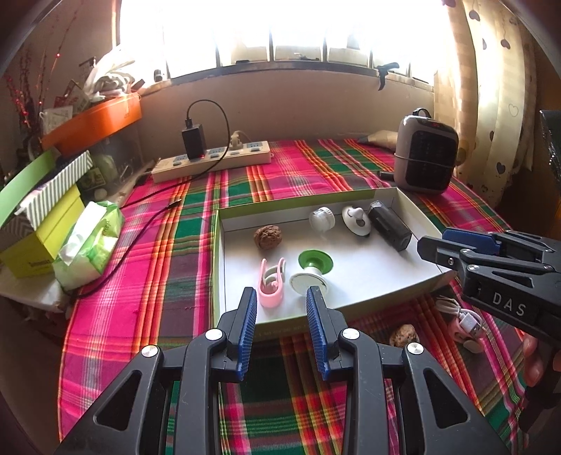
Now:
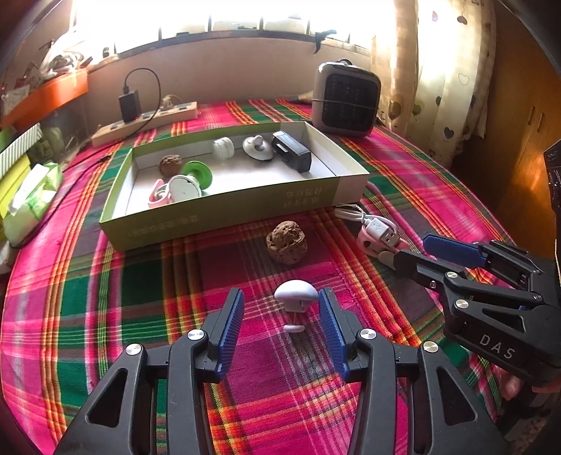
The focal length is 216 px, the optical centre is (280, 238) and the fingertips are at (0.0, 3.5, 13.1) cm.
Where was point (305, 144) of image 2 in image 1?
[398, 214]
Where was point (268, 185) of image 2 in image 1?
[393, 291]
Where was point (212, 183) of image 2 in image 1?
[330, 271]
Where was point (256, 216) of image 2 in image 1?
[373, 311]
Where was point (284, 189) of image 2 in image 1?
[403, 292]
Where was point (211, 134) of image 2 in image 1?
[307, 201]
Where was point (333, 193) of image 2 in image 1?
[435, 284]
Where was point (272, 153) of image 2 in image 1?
[370, 227]
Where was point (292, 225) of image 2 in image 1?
[413, 332]
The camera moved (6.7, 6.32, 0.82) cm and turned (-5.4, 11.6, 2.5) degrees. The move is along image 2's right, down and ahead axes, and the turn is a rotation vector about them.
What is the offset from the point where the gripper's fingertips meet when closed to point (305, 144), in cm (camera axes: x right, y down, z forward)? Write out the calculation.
In image 1: (398, 214)
Lens distortion: too large to triangulate
Depth ≈ 28.8 cm
Right of the camera ≈ 3.6 cm
Down from the camera ≈ -13.5 cm
From the fingertips = (right, down, depth) − fingertips = (3.6, -13.5, 28.8) − (0.0, 3.5, 13.1) = (3.6, -17.0, 15.7) cm
Between the fingers? no
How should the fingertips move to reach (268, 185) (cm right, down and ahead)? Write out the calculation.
In image 1: (393, 291)
Lens distortion: too large to triangulate
Depth ≈ 15.8 cm
Right of the camera = (x − centre x) × depth / focal length = (268 − 280) × 15.8 / 216 = -0.9 cm
Down from the camera = (y − centre y) × depth / focal length = (185 − 238) × 15.8 / 216 = -3.9 cm
From the fingertips = (right, down, depth) − fingertips = (-0.9, -3.9, 15.8) − (0.0, 3.5, 13.1) = (-0.9, -7.4, 2.7) cm
Between the fingers? no
